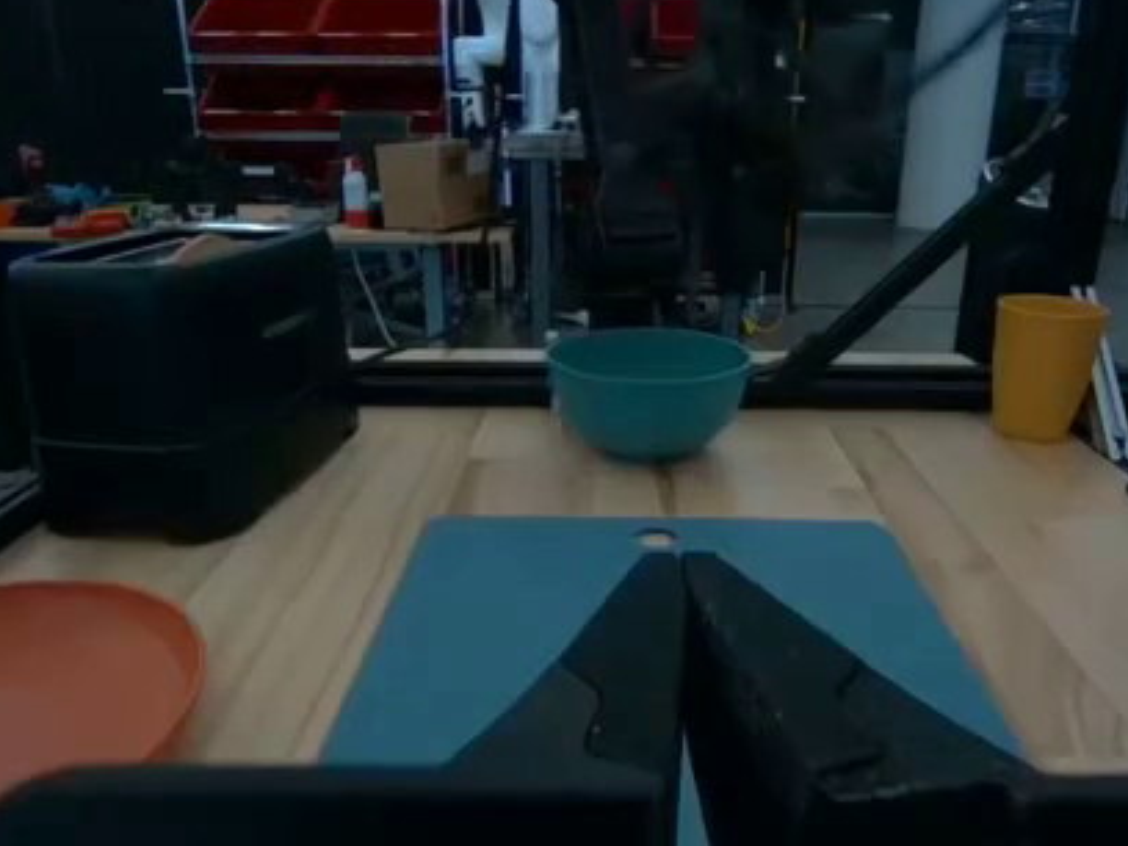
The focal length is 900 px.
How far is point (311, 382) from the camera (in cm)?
63.3
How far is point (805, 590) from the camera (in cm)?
47.9
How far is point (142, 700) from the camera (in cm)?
36.7
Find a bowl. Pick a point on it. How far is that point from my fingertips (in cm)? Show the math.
Where the fingertips would meet: pixel (694, 601), depth ~ 11.0 cm
Bowl: pixel (645, 410), depth ~ 62.6 cm
Forward = object depth - fingertip depth = 62.6 - 11.0 = 51.6 cm
Right of the fingertips ~ 1.4 cm
Down from the fingertips ~ -4.3 cm
Distance = sqrt(forward**2 + right**2 + down**2) = sqrt(51.6**2 + 1.4**2 + (-4.3)**2) = 51.8 cm
